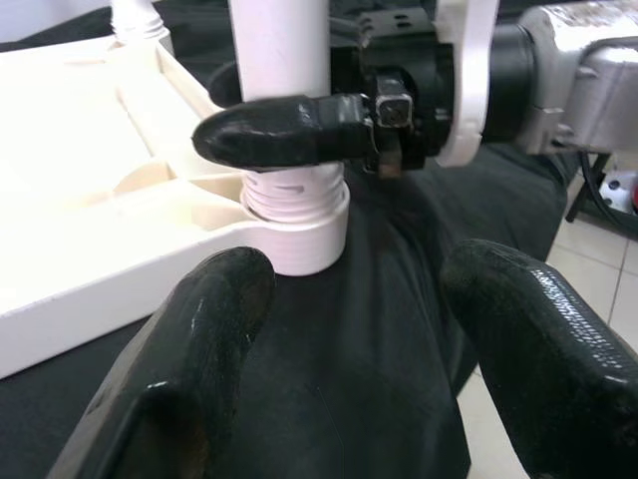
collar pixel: <294, 225>
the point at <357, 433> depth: 6 inches
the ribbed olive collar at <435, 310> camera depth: not in view
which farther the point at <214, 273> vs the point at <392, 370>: the point at <392, 370>
